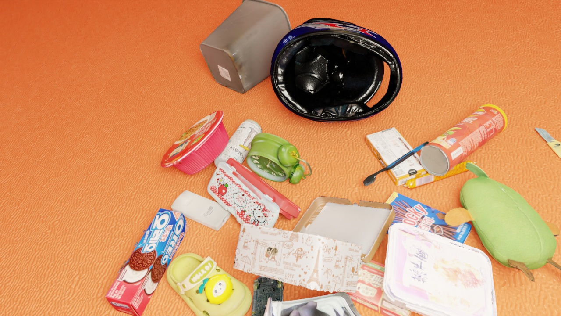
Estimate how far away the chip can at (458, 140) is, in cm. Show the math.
Edges: (423, 168), (501, 110)
Real size across the line of sight ≈ 20.5 cm
Apparent size = √((501 - 423)² + (168 - 110)²) = 97 px
Focal length ≈ 400 px
Distance from the camera = focal length · real size / apparent size = 400 · 20.5 / 97 = 84.5 cm
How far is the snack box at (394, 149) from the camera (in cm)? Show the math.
Edges: (380, 131), (414, 178)
Real size across the line of sight ≈ 12.9 cm
Apparent size = √((414 - 380)² + (178 - 131)²) = 58 px
Distance from the camera = focal length · real size / apparent size = 400 · 12.9 / 58 = 89.0 cm
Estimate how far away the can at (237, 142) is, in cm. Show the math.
Edges: (248, 119), (215, 166)
Real size across the line of sight ≈ 13.8 cm
Apparent size = √((248 - 215)² + (166 - 119)²) = 57 px
Distance from the camera = focal length · real size / apparent size = 400 · 13.8 / 57 = 96.8 cm
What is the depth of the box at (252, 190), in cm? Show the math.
Edges: (219, 162), (292, 218)
Real size across the line of sight ≈ 19.3 cm
Apparent size = √((292 - 219)² + (218 - 162)²) = 92 px
Distance from the camera = focal length · real size / apparent size = 400 · 19.3 / 92 = 83.9 cm
